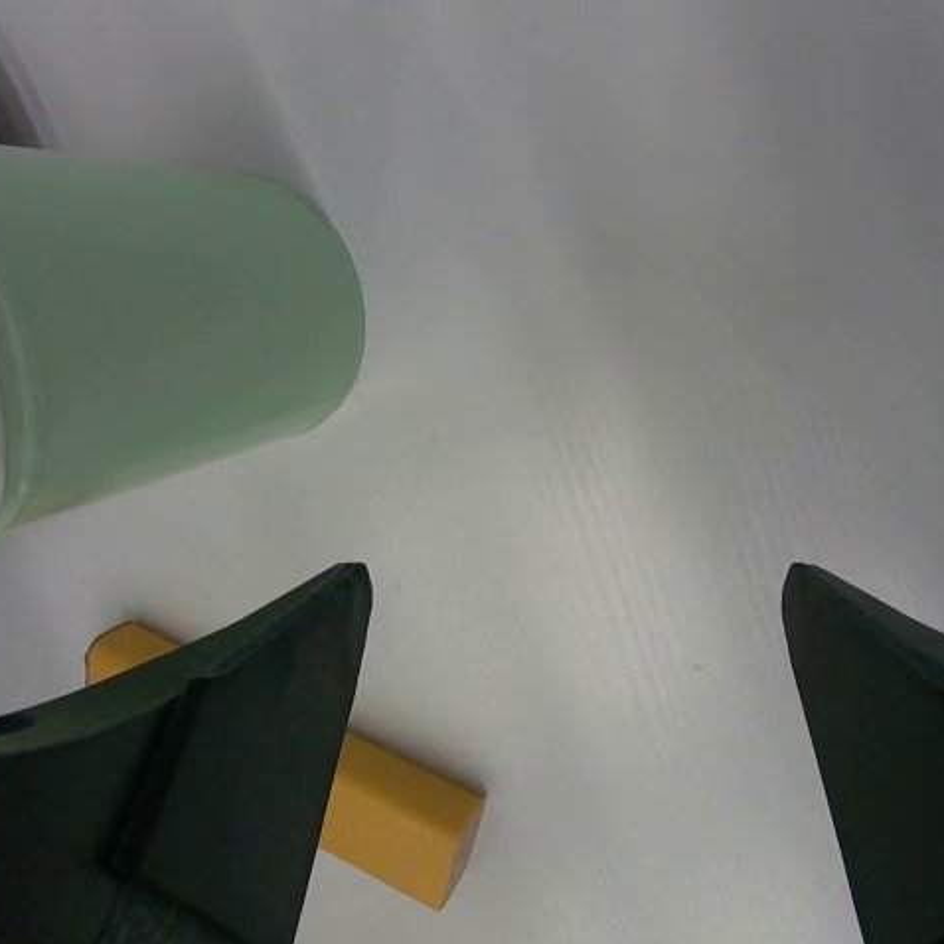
- lateral correction for the lunch box near (121, 336): left 117 mm
- the lunch box near (121, 336) camera distance: 198 mm
